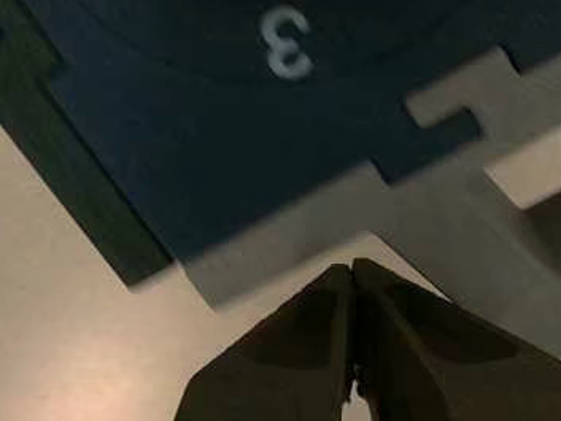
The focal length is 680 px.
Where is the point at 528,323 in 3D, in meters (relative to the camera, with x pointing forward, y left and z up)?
(0.112, -0.041, -0.019)

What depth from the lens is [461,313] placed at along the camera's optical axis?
0.345 feet

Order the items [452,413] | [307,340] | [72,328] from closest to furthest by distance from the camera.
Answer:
[452,413] → [307,340] → [72,328]

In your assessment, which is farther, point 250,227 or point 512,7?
point 250,227

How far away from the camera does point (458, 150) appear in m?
0.103

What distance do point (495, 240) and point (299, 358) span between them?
38 millimetres

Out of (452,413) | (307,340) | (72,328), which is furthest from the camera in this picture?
(72,328)

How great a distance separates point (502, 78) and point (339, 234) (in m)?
0.036

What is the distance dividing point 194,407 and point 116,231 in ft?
0.159

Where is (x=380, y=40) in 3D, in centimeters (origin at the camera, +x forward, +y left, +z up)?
(9.8, -1.5, 2.5)

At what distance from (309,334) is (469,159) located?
3.6 cm

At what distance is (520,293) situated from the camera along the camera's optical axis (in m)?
0.110

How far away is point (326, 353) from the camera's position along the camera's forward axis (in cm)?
9.3

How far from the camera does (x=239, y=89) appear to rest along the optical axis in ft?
0.344

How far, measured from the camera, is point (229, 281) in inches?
4.70

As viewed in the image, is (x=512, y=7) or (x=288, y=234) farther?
(x=288, y=234)

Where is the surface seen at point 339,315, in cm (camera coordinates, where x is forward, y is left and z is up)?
(10.9, -1.0, -1.7)

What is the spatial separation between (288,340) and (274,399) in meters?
0.017

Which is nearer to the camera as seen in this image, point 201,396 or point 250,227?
point 201,396

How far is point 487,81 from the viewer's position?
0.323ft

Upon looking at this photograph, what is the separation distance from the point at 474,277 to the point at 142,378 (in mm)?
154

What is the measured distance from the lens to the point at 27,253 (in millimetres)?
222

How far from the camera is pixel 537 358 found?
0.293 feet
